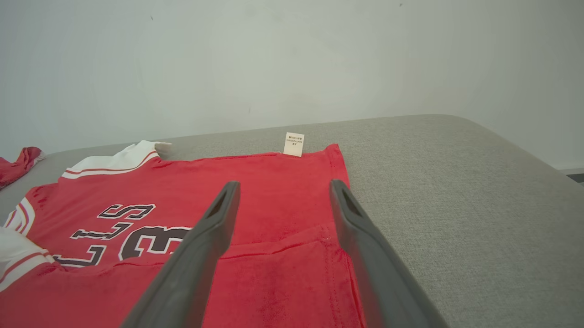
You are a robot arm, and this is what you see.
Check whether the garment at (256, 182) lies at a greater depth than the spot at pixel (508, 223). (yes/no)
Yes
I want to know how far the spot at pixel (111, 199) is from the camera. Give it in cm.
Around 28.5 cm
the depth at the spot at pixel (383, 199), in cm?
Around 23.9 cm
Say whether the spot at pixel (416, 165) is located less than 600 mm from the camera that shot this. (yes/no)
Yes
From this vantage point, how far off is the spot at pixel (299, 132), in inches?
Around 16.3 in
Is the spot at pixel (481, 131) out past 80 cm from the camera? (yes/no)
No
